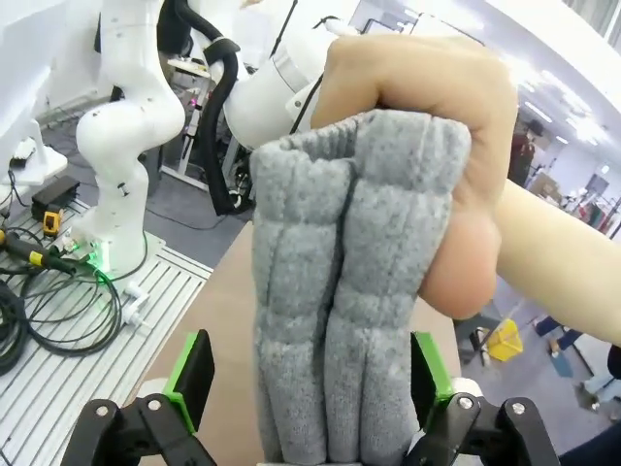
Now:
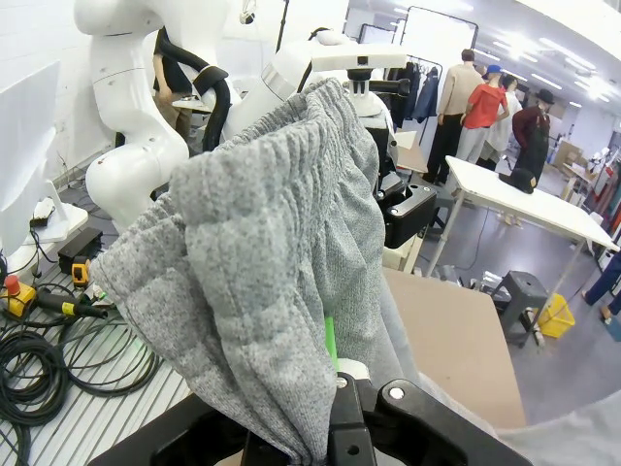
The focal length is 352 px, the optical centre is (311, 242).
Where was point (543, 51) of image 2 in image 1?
[543, 84]
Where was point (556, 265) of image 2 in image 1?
[513, 290]
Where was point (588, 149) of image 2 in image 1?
[565, 186]
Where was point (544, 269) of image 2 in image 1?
[503, 295]
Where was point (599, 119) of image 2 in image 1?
[582, 160]
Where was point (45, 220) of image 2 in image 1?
[23, 161]
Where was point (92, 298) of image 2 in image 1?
[62, 251]
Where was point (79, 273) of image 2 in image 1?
[50, 222]
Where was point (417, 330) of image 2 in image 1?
hidden
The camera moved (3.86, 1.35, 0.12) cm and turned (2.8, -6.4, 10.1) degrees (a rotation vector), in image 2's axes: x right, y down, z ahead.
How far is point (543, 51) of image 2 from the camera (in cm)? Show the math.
Same point in image 1: (543, 84)
Lens distortion: too large to triangulate
Depth by eye: about 369.8 cm
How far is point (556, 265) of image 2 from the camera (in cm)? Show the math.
Same point in image 1: (513, 290)
Lens distortion: too large to triangulate
Depth by eye: about 285.4 cm
